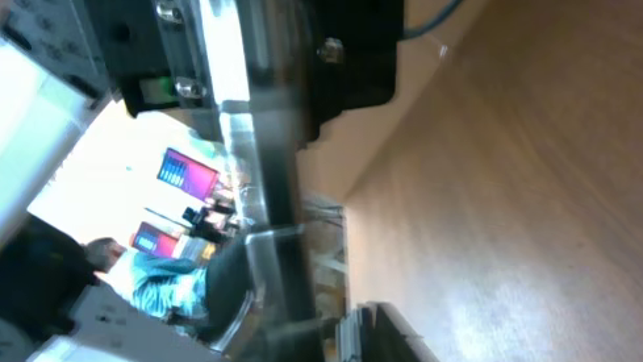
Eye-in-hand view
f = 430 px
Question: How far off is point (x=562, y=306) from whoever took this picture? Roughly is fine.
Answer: I'd estimate 35 centimetres.

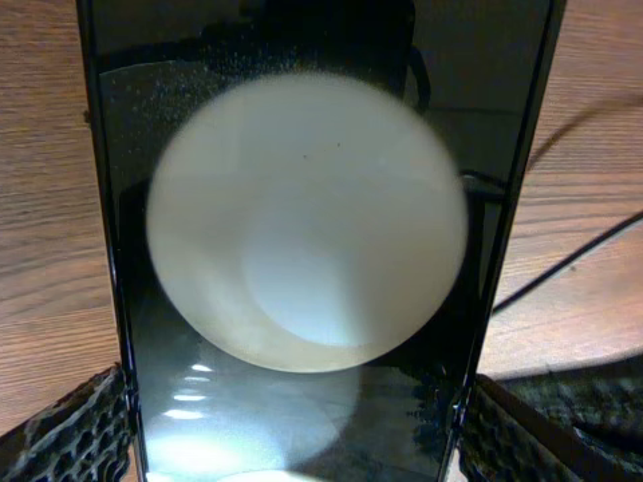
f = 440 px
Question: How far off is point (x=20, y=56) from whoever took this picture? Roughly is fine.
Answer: I'd estimate 12 centimetres.

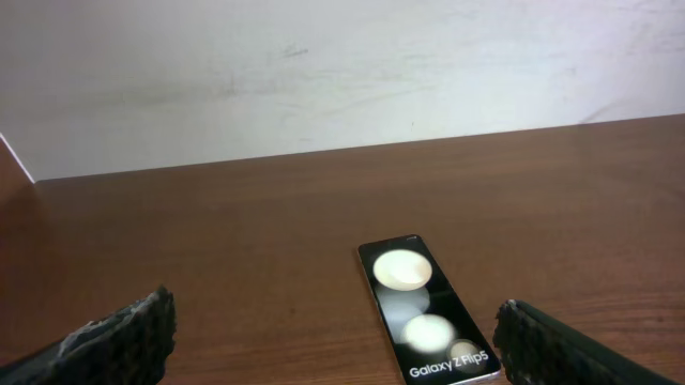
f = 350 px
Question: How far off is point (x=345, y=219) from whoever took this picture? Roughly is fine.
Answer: I'd estimate 43 centimetres.

